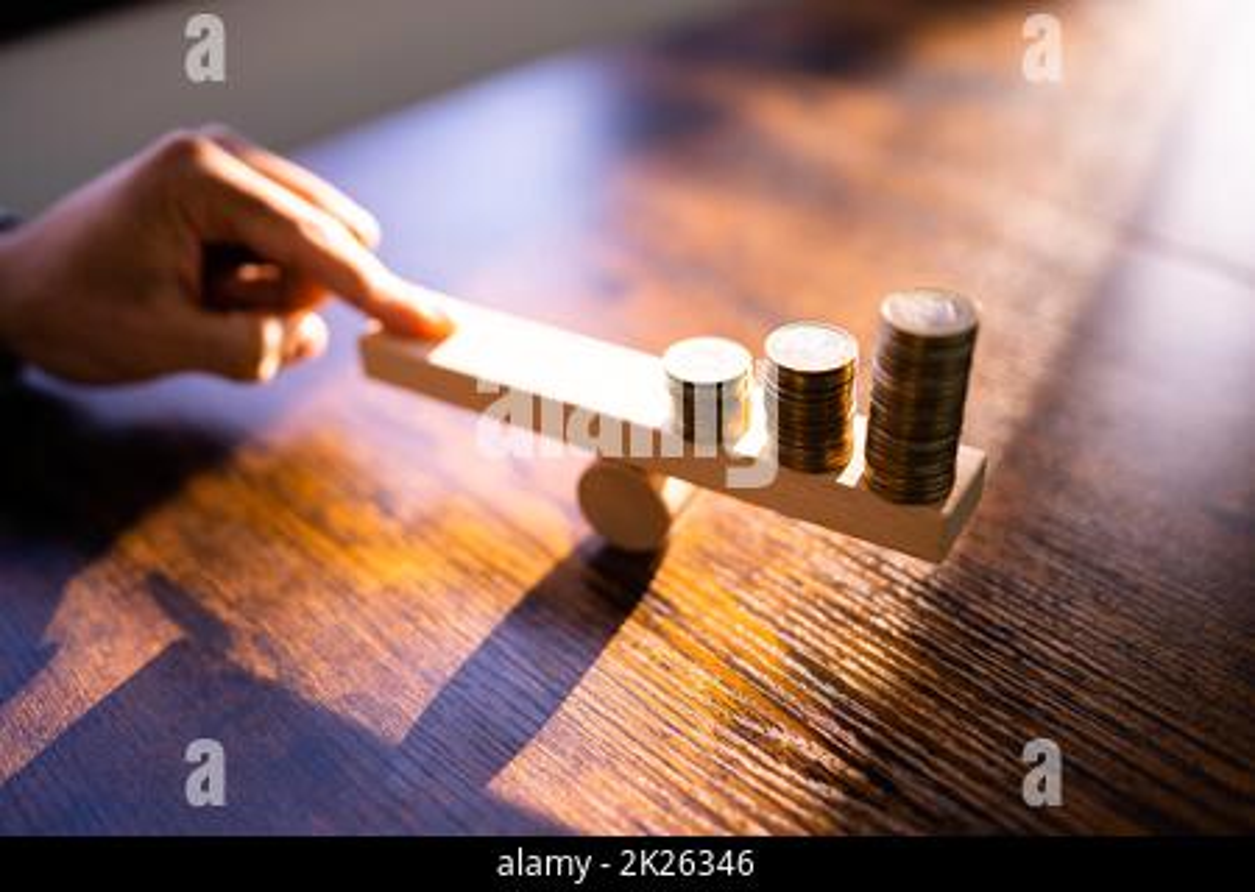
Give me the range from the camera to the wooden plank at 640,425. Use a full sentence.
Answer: The wooden plank at 640,425 sits 0.407 m from the camera.
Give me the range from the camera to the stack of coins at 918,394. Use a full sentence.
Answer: The stack of coins at 918,394 sits 0.363 m from the camera.
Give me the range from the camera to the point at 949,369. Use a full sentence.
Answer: The point at 949,369 sits 0.360 m from the camera.
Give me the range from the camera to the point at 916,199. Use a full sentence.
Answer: The point at 916,199 sits 0.584 m from the camera.
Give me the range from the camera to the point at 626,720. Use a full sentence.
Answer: The point at 626,720 sits 0.387 m from the camera.
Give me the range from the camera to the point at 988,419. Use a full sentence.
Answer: The point at 988,419 sits 0.467 m from the camera.
